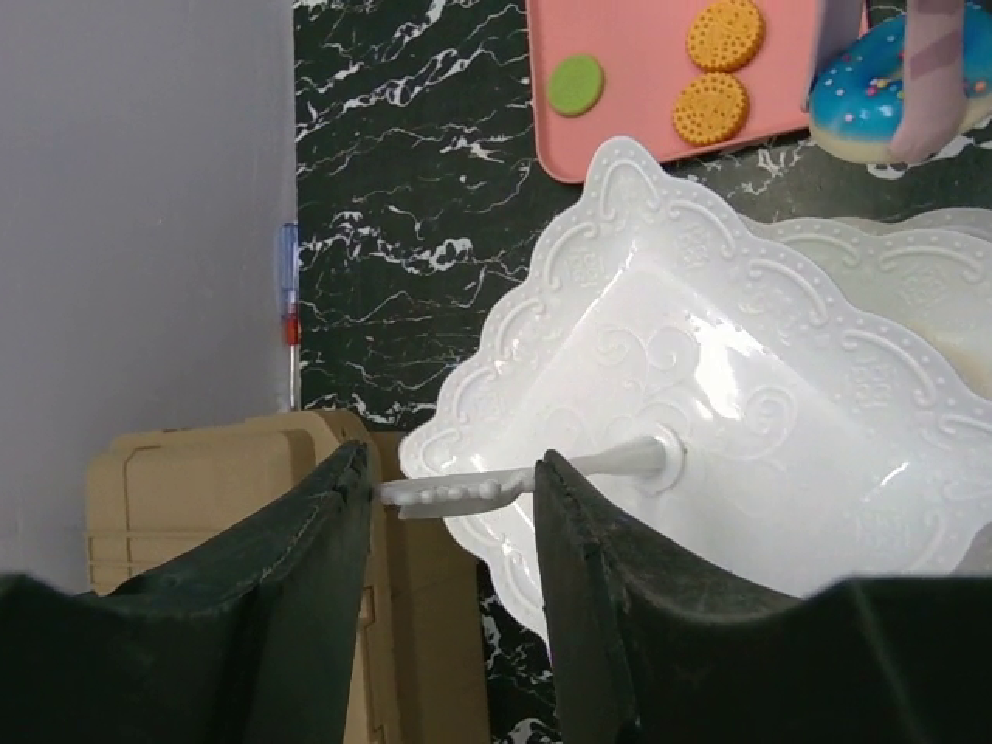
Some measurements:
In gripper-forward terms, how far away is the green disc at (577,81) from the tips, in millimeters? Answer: 406 mm
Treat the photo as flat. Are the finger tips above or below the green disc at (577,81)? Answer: below
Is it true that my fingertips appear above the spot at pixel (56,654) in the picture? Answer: yes
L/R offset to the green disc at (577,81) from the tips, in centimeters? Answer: 8.8 cm to the right
